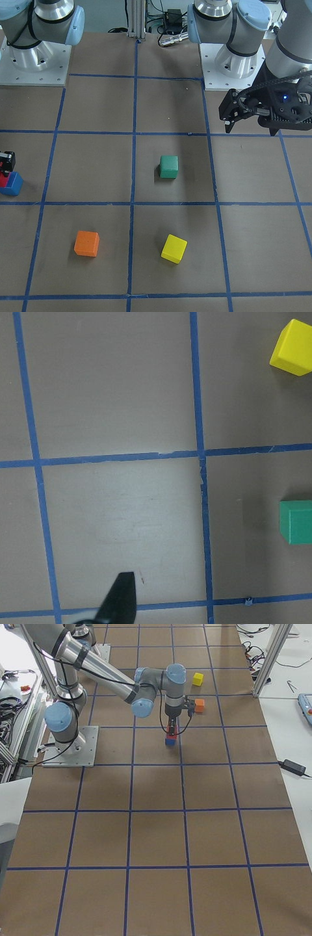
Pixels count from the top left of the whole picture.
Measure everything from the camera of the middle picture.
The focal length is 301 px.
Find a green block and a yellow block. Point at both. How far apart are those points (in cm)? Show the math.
Green block: at (303, 521), depth: about 41.0 cm
Yellow block: at (298, 346), depth: about 37.7 cm
Offset across the image: about 22.6 cm
Depth offset = 41.0 - 37.7 = 3.3 cm
Straight-line distance = sqrt(offset across the image^2 + depth offset^2) = sqrt(22.6^2 + 3.3^2) = 22.8 cm
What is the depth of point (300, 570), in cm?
47.5
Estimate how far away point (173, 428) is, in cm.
43.7
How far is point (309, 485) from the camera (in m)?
0.454
